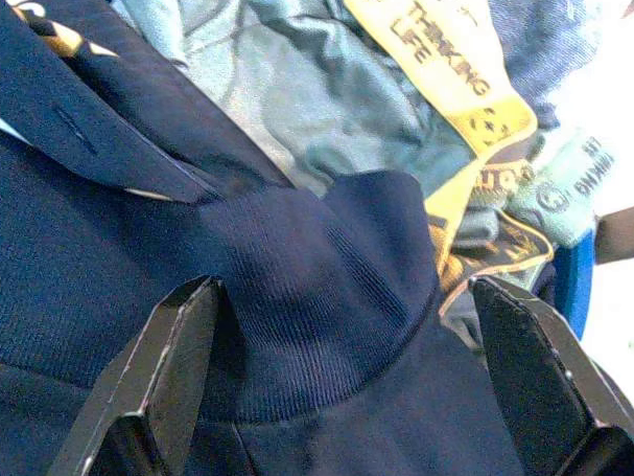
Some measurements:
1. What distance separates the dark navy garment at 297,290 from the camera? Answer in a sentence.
The dark navy garment at 297,290 appears at a camera distance of 10.6 centimetres.
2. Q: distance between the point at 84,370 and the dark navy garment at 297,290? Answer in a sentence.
Taking depth into account, the point at 84,370 and the dark navy garment at 297,290 are 5.2 centimetres apart.
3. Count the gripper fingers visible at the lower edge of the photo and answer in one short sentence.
There are two gripper fingers.
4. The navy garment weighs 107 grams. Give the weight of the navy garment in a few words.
107 grams
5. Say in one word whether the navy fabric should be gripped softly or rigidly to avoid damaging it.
Softly
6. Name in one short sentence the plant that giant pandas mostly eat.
Giant pandas mostly eat bamboo.
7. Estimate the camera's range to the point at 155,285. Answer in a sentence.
The point at 155,285 appears at a camera distance of 11.2 centimetres.
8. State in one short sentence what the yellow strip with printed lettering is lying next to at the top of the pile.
The yellow strip is next to the pale blue fabric.
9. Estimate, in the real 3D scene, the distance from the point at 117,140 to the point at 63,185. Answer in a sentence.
From the point at 117,140 to the point at 63,185 it is 2.0 centimetres.
